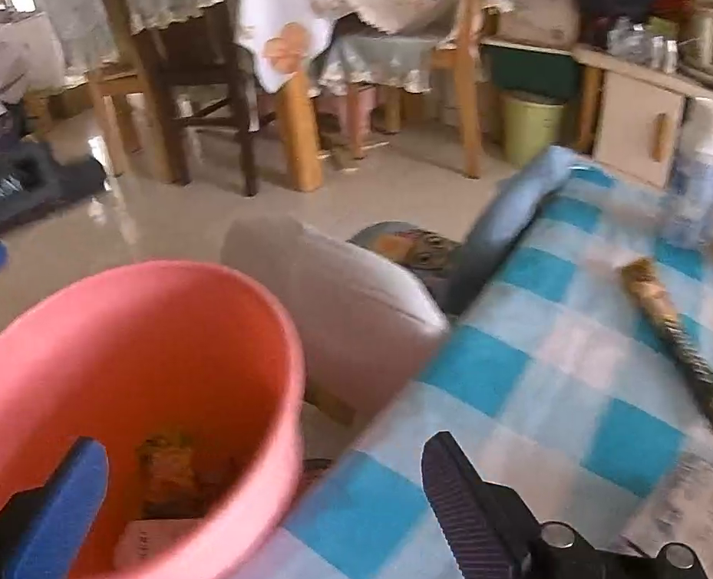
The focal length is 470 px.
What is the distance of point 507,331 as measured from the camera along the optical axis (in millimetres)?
297

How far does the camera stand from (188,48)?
1.223m

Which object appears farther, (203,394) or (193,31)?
(193,31)

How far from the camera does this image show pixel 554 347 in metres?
0.283

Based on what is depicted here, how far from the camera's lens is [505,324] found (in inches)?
11.85

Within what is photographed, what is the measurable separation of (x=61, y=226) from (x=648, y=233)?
1716 millimetres

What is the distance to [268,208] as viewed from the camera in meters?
1.384

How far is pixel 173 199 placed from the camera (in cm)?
149.9

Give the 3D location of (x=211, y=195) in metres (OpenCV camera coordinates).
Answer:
(-0.471, -0.318, 1.493)

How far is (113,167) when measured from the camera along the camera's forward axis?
5.827 ft

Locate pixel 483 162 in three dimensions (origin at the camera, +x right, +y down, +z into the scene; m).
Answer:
(0.446, -0.430, 1.545)

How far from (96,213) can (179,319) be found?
1480mm

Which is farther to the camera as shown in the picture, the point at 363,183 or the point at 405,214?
the point at 363,183

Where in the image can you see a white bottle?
(702, 171)

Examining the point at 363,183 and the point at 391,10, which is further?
the point at 363,183

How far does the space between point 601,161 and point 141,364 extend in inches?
55.20

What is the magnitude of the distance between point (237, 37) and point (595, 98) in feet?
3.364

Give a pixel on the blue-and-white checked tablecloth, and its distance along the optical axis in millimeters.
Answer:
[519,423], 241 millimeters

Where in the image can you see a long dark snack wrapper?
[679,339]

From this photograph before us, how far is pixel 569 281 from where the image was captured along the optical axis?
1.101ft
